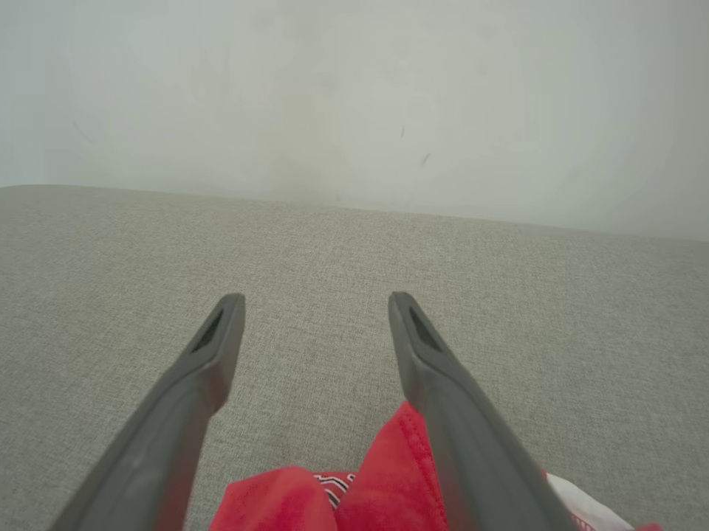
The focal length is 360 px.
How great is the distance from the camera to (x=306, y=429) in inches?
6.87

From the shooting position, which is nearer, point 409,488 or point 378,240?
point 409,488

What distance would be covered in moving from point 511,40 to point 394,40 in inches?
4.84

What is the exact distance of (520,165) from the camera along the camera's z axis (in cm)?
46.1

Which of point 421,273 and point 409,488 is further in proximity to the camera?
point 421,273

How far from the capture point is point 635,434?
17.8cm

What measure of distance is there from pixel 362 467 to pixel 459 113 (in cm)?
41.3

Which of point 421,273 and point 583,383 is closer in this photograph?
point 583,383

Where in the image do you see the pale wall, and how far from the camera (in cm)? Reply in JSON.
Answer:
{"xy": [329, 95], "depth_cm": 45.3}

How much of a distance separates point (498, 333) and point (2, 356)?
308 millimetres

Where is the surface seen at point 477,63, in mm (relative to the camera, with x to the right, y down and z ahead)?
(135, -223, 404)

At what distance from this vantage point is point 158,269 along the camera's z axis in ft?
0.884

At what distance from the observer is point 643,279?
27.8 cm

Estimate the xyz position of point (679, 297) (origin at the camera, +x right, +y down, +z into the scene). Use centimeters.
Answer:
(22.8, 2.3, 26.2)

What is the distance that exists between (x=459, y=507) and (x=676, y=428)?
18.9cm

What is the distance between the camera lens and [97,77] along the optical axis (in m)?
0.494

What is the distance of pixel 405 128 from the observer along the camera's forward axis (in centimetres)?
46.1

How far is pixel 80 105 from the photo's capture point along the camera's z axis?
52.9 cm
